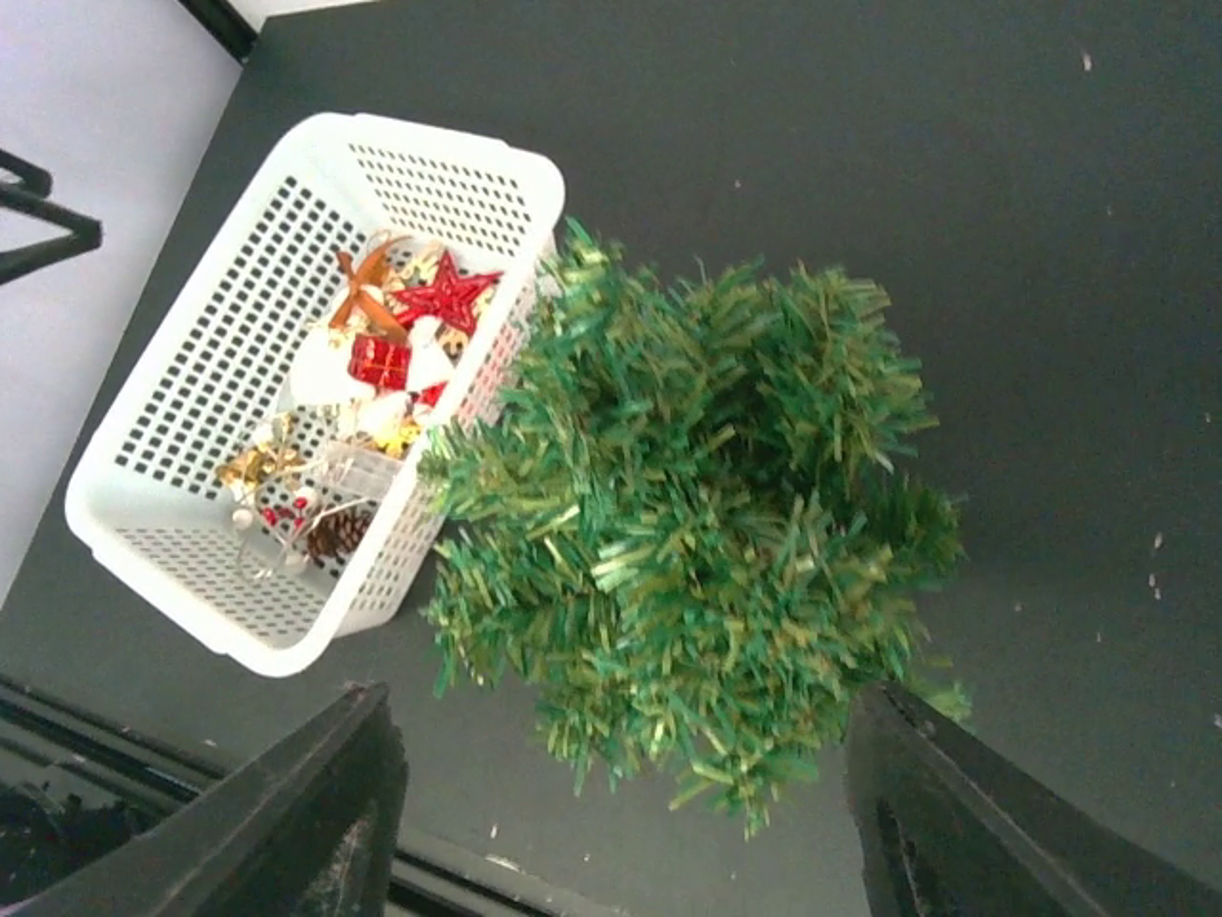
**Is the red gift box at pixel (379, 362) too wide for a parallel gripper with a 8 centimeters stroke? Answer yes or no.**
No.

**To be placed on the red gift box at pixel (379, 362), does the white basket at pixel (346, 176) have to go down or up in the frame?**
Down.

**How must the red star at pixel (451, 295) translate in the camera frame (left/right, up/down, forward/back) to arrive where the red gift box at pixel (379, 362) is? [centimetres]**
4.4 centimeters left, 5.6 centimeters down and 3.8 centimeters back.

